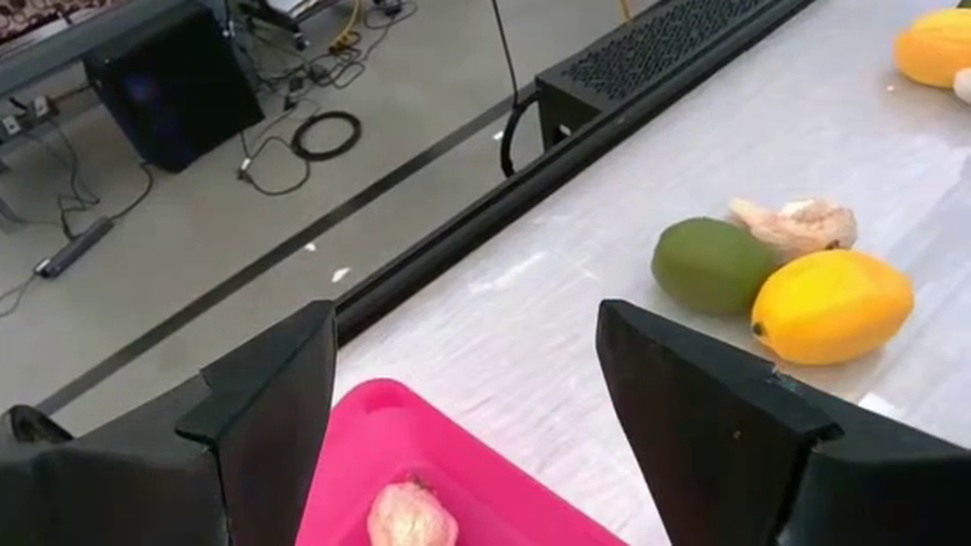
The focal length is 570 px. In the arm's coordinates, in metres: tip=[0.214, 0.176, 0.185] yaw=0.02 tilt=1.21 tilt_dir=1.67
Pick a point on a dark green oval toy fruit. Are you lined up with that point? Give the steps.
Dark green oval toy fruit: at (712, 262)
Spot straight below the gripper: below the picture
Gap right in the picture ≈ 0.114 m
Gap up in the picture ≈ 0.141 m
Picture right, in the arm's axes = (cos(yaw), sin(yaw)) = (cos(0.02), sin(0.02)) = (1.000, 0.020)
Picture up, in the arm's axes = (-sin(yaw), cos(yaw)) = (-0.020, 1.000)
Move = gap right × picture right + gap up × picture up = 0.114 × (1.000, 0.020) + 0.141 × (-0.020, 1.000) = (0.111, 0.143) m
Goal = tip + move = (0.214, 0.176) + (0.111, 0.143) = (0.325, 0.319) m
Distance to move = √(0.111² + 0.143²) = 0.181 m
Lined up (within 0.02 m)? 0.181 ≥ 0.02, so no
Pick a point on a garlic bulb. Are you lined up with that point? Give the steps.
Garlic bulb: at (411, 520)
Spot straight below the gripper: below the picture
Gap right in the picture ≈ -0.046 m
Gap up in the picture ≈ 0.031 m
Picture right, in the arm's axes = (cos(yaw), sin(yaw)) = (cos(0.02), sin(0.02)) = (1.000, 0.020)
Picture up, in the arm's axes = (-sin(yaw), cos(yaw)) = (-0.020, 1.000)
Move = gap right × picture right + gap up × picture up = -0.046 × (1.000, 0.020) + 0.031 × (-0.020, 1.000) = (-0.047, 0.030) m
Goal = tip + move = (0.214, 0.176) + (-0.047, 0.030) = (0.167, 0.206) m
Distance to move = √((-0.047)² + 0.030²) = 0.056 m
Lined up (within 0.02 m)? 0.056 ≥ 0.02, so no
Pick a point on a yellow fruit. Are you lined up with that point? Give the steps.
Yellow fruit: at (833, 308)
Spot straight below the gripper: below the picture
Gap right in the picture ≈ 0.152 m
Gap up in the picture ≈ 0.101 m
Picture right, in the arm's axes = (cos(yaw), sin(yaw)) = (cos(0.02), sin(0.02)) = (1.000, 0.020)
Picture up, in the arm's axes = (-sin(yaw), cos(yaw)) = (-0.020, 1.000)
Move = gap right × picture right + gap up × picture up = 0.152 × (1.000, 0.020) + 0.101 × (-0.020, 1.000) = (0.150, 0.104) m
Goal = tip + move = (0.214, 0.176) + (0.150, 0.104) = (0.364, 0.280) m
Distance to move = √(0.150² + 0.104²) = 0.183 m
Lined up (within 0.02 m)? 0.183 ≥ 0.02, so no
